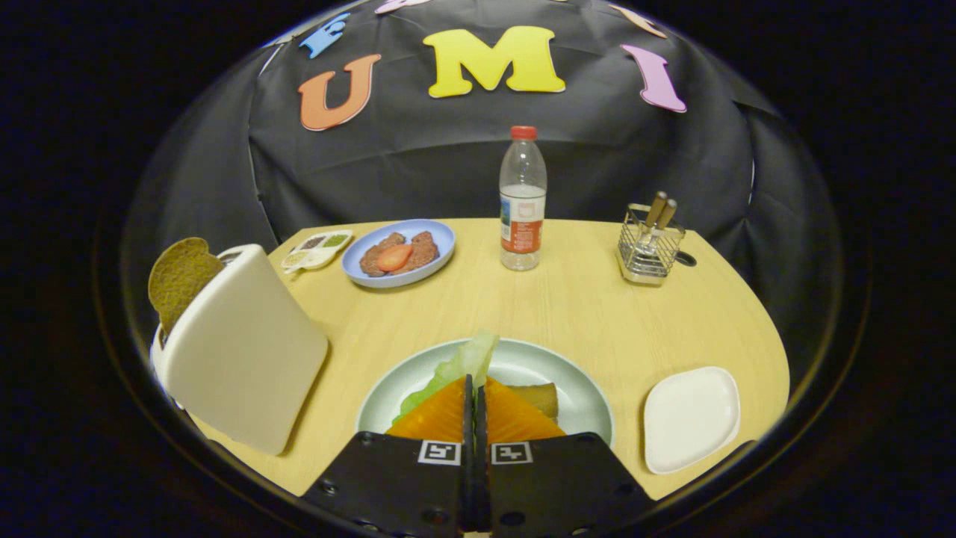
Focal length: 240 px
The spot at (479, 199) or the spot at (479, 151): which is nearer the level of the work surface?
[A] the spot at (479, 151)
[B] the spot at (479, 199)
B
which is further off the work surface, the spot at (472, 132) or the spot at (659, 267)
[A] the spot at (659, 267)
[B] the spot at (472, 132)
B
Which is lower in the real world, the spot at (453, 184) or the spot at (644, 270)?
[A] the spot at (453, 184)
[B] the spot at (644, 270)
B
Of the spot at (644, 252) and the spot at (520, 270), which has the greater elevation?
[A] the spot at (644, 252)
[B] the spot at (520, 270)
A
